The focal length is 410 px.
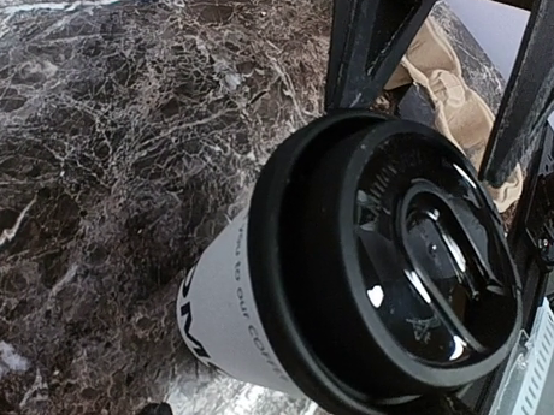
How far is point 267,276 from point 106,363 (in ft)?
0.372

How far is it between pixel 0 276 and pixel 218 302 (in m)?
0.102

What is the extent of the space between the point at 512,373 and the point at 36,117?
1.251 ft

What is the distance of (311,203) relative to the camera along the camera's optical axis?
88mm

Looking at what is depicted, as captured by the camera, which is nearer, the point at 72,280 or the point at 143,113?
the point at 72,280

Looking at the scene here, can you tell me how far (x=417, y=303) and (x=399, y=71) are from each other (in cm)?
25.7

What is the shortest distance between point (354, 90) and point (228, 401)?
0.145 m

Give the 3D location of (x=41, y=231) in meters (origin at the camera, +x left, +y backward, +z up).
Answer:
(0.103, -0.161, -0.011)

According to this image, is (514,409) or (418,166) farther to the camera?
(514,409)

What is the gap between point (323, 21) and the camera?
31.8 cm

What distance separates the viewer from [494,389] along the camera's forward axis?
0.273m

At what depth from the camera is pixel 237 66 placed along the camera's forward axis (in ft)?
0.825

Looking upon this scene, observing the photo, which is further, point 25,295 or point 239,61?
point 239,61

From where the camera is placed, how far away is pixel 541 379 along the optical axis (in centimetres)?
31.2

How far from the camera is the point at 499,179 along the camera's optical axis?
9.4cm

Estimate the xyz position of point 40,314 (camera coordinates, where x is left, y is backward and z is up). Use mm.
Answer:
(99, -149, -44)

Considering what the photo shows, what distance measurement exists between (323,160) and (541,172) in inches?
18.57

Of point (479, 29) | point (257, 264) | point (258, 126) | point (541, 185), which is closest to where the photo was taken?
point (257, 264)

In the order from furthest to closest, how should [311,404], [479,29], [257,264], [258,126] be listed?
[479,29] > [258,126] > [311,404] > [257,264]

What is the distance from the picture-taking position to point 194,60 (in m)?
0.235

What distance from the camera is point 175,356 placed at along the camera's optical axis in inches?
6.80

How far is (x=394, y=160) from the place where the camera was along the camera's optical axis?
0.097 meters

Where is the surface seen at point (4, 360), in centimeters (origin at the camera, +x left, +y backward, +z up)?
(11.1, -13.5, -6.2)
